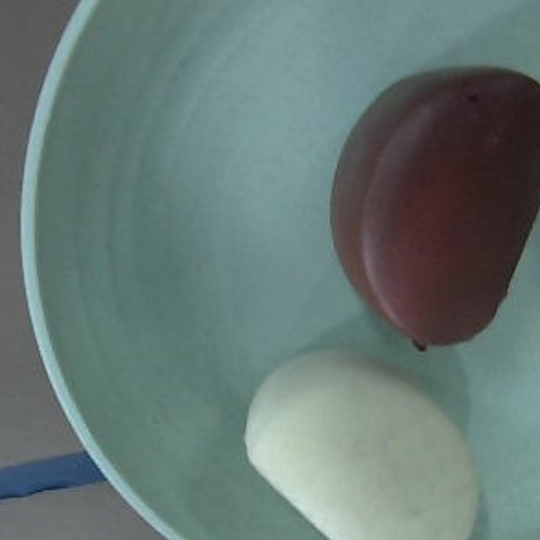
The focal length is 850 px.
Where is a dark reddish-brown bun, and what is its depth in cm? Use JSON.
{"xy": [439, 201], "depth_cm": 18.2}
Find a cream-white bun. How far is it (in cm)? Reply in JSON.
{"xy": [365, 465], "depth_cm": 20.1}
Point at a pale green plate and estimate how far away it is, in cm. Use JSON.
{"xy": [174, 214], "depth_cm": 21.3}
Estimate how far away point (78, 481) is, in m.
0.24
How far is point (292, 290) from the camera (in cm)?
22.4
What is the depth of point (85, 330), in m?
0.21
